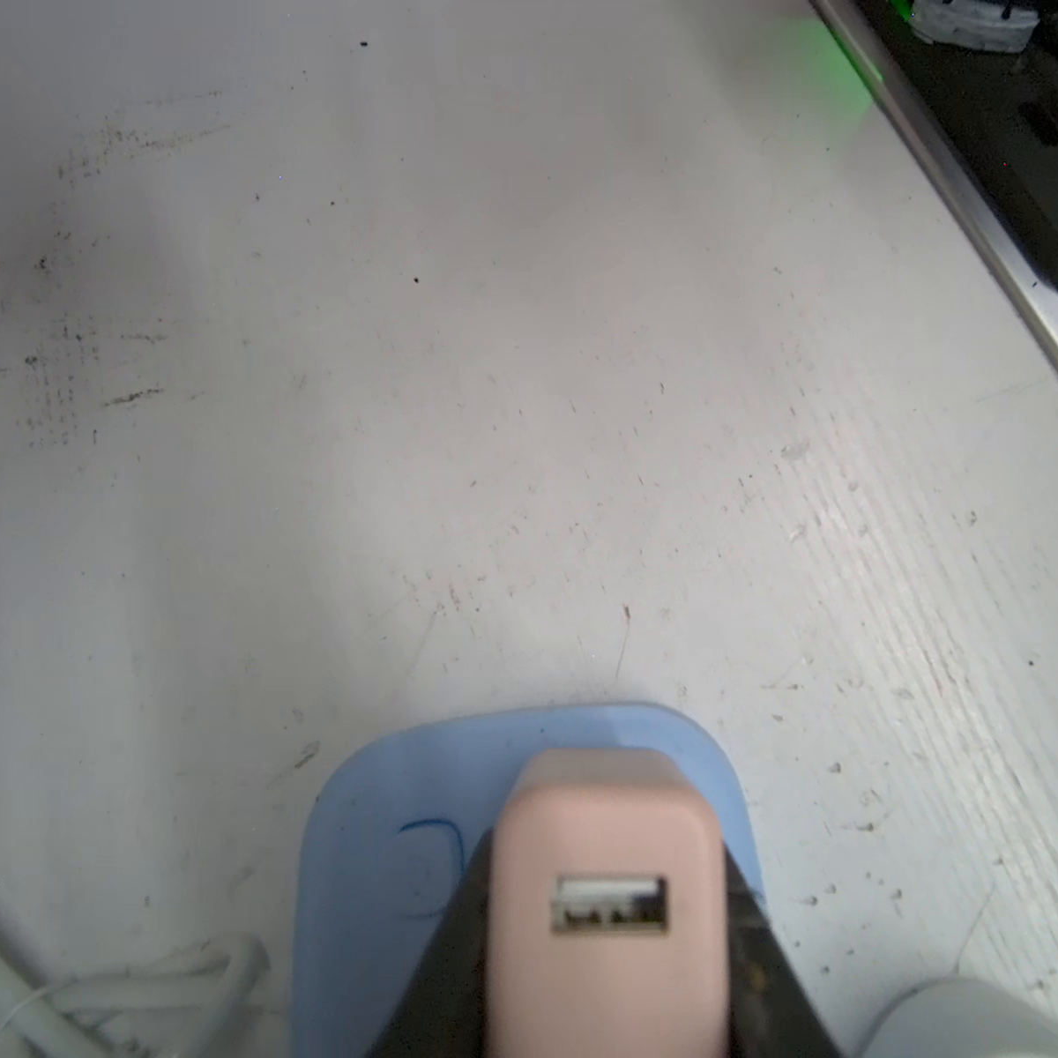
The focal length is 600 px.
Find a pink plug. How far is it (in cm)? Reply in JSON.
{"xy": [605, 816], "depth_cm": 6.9}
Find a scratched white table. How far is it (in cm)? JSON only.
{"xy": [399, 367], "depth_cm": 18.7}
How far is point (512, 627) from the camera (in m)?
0.16
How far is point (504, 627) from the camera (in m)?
0.16
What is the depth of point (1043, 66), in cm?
17.7
